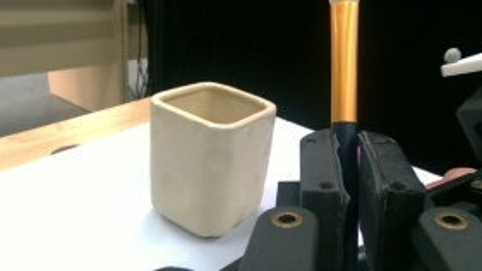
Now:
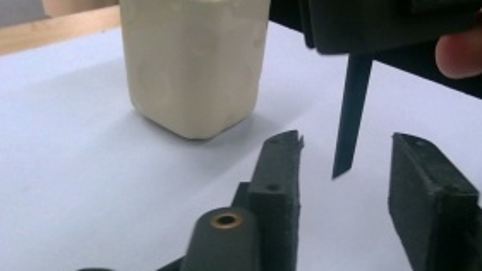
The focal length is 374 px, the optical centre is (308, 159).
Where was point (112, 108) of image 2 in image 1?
[134, 209]
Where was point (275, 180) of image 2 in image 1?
on the gripper
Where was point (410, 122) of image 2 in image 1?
hidden
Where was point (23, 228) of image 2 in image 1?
out of view
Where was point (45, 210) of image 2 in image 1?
out of view
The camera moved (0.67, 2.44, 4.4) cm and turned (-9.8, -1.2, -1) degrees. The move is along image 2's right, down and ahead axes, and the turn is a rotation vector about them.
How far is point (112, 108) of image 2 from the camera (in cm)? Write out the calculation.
Same point in image 1: (134, 209)
Lens distortion: small
Corrected for the turn = (134, 209) rotated by (9.8, 1.2, 1) degrees = (144, 142)
Disparity in y = 142 - 108 = 34 px
Pixels from centre = 142 - 159 = -17 px
Depth = (focal length · move down - pixels from centre · move ahead) / disparity = (374 · 2.44 - (-17) · 4.4) / 34 = (912.56 - (-74.8)) / 34 = 987.36 / 34 = 29.0 cm
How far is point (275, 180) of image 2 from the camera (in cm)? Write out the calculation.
Same point in image 1: it moves with the camera, so can't triangulate
Depth ≈ 8.4 cm
